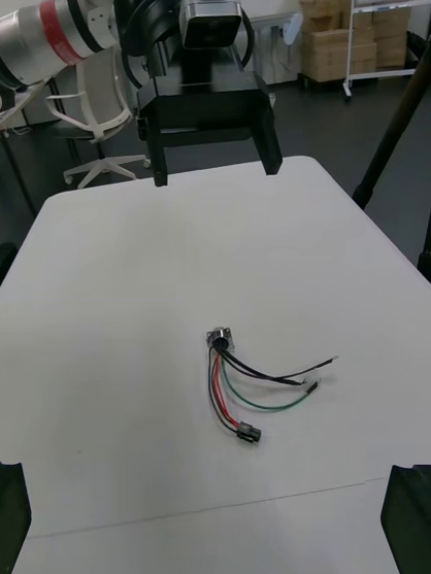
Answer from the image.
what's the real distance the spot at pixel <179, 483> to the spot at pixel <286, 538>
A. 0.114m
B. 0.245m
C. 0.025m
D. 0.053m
A
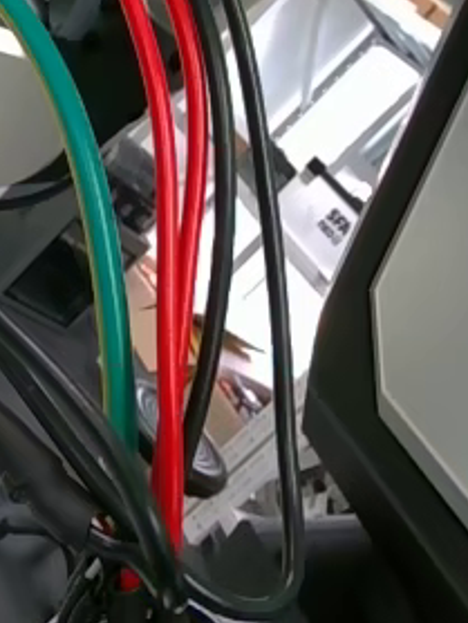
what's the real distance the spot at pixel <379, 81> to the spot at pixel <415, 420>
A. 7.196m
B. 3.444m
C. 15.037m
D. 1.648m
B
